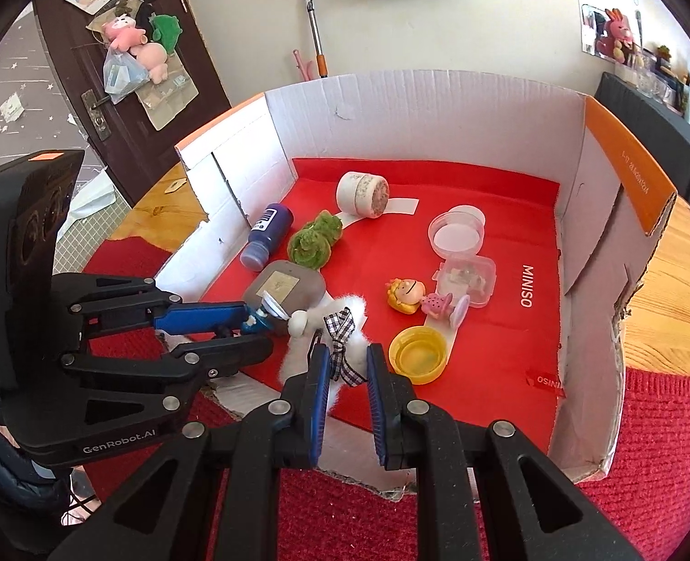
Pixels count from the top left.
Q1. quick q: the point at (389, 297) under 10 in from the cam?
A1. Yes.

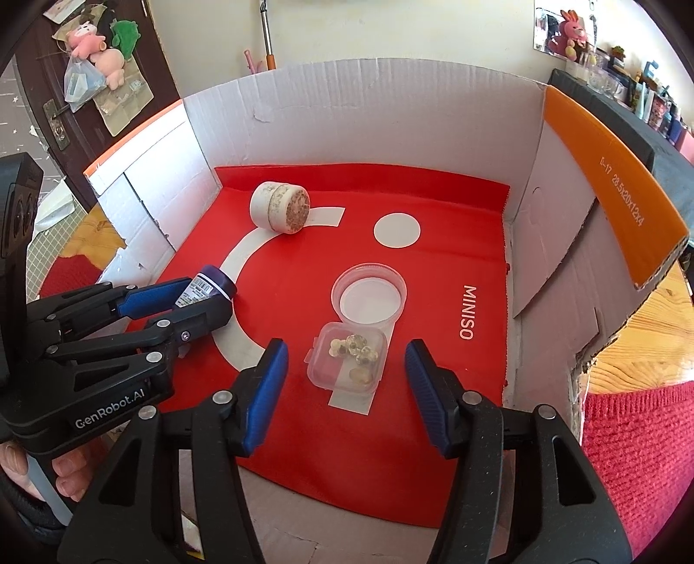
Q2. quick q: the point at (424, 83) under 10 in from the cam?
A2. Yes.

